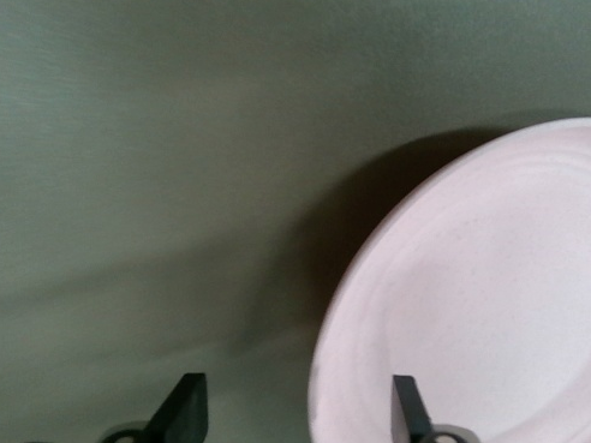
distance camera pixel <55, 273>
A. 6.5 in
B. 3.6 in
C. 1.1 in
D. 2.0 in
A. 6.5 in

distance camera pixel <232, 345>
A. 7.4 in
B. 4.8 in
A. 7.4 in

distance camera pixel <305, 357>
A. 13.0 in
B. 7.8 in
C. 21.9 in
B. 7.8 in

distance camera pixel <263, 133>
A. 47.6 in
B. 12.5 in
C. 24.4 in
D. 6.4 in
D. 6.4 in

